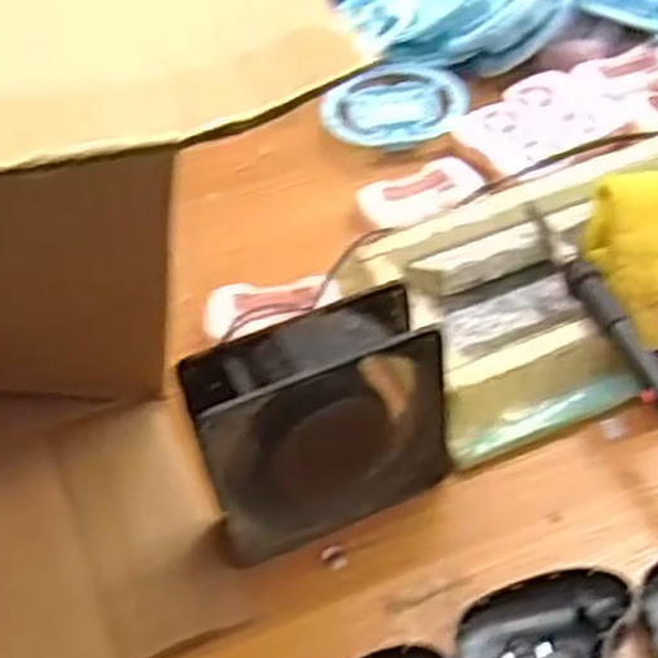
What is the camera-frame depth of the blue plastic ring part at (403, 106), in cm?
74.9
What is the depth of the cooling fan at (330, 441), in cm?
48.9
